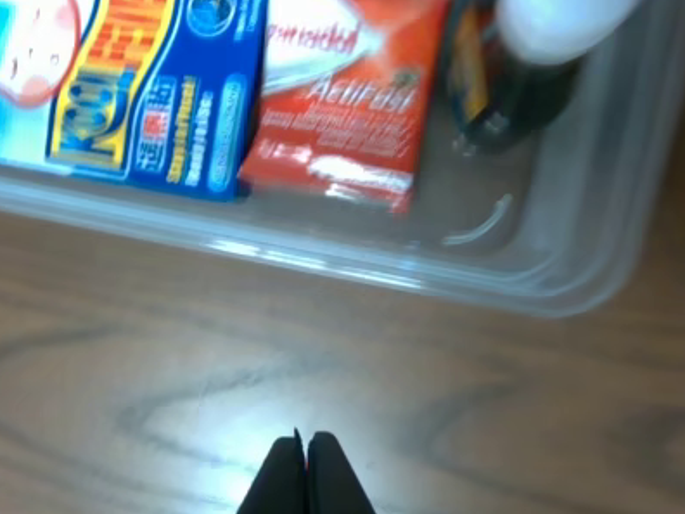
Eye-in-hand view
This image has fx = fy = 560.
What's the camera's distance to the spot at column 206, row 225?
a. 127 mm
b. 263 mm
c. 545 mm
b
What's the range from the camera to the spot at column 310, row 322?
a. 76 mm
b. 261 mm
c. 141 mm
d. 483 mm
b
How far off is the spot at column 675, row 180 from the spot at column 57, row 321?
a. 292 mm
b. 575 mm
a
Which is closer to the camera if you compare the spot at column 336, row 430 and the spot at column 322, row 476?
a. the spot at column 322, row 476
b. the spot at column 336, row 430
a
